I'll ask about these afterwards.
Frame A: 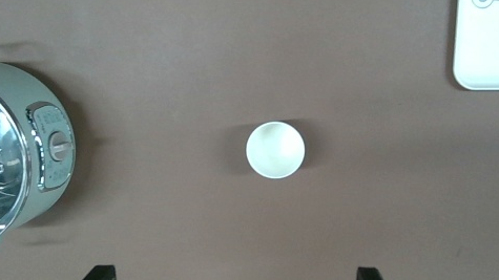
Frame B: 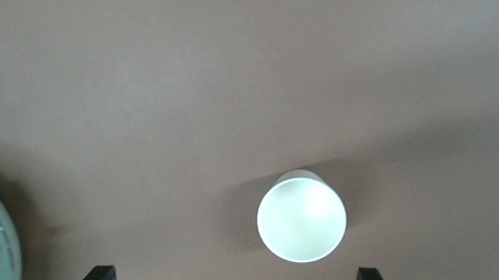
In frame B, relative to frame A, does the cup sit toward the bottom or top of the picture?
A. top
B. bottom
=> B
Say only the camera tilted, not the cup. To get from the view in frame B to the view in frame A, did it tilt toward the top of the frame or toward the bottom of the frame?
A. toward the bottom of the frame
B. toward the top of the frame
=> A
